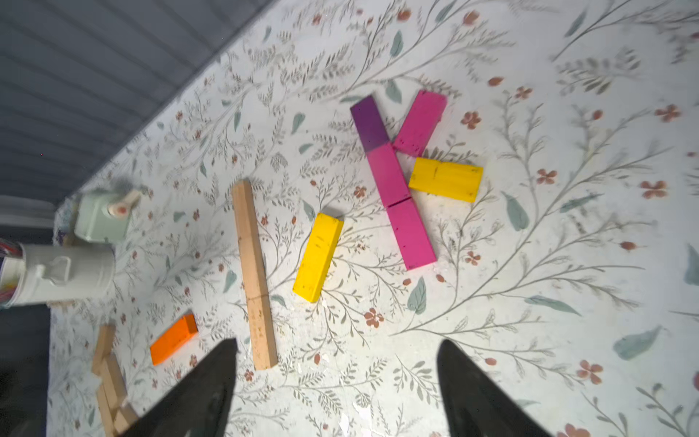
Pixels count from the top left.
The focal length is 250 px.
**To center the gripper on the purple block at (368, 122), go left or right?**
Right.

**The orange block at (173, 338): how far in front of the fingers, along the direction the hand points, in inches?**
Approximately 7.1 inches.

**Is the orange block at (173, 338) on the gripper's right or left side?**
Left.

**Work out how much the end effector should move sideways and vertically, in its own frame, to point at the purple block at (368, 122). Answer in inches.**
Right 1.2 inches / up 2.0 inches.

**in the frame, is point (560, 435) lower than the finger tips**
Yes.

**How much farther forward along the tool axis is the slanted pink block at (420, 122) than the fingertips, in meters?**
Approximately 0.198 meters.

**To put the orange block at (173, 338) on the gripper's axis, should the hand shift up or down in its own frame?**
Down.

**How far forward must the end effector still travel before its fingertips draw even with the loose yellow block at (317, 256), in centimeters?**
Approximately 16.5 centimeters.

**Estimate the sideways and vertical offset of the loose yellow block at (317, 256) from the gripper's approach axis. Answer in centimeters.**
Left 2.6 centimeters / down 7.5 centimeters.

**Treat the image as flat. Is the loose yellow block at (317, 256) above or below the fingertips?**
Above.

